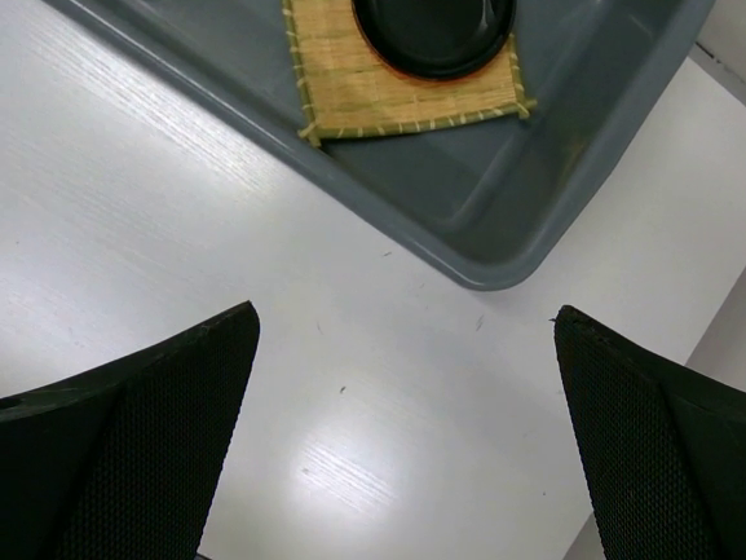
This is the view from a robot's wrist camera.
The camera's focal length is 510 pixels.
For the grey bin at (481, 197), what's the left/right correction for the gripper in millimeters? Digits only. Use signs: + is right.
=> +60
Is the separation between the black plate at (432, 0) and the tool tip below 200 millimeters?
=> no
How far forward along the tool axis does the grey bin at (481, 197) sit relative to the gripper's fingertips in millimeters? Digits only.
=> 282
